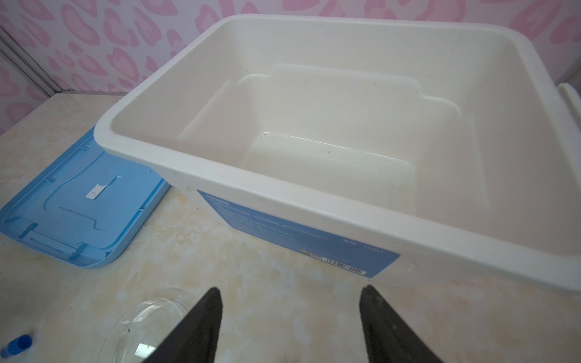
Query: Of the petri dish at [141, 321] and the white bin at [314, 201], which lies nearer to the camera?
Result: the white bin
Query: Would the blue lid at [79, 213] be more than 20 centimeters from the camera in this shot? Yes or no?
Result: yes
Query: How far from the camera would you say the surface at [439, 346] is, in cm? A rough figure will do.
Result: The camera is 20 centimeters from the surface at [439, 346].
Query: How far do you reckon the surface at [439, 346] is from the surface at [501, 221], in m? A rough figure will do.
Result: About 0.15 meters apart.
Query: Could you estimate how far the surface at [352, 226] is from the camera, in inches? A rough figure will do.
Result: Depth: 4 inches.
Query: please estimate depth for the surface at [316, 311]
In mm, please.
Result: It's roughly 230 millimeters from the lens.
